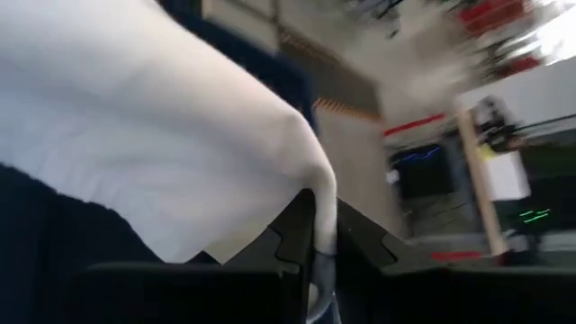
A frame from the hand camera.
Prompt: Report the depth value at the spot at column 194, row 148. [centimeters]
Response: 12.8 cm

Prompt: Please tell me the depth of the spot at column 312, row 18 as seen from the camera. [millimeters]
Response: 2357 mm

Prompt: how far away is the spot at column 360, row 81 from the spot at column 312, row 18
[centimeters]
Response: 69.8 cm

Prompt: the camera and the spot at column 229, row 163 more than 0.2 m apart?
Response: no

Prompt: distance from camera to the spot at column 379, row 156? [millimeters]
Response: 2528 mm

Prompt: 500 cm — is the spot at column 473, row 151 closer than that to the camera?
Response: yes

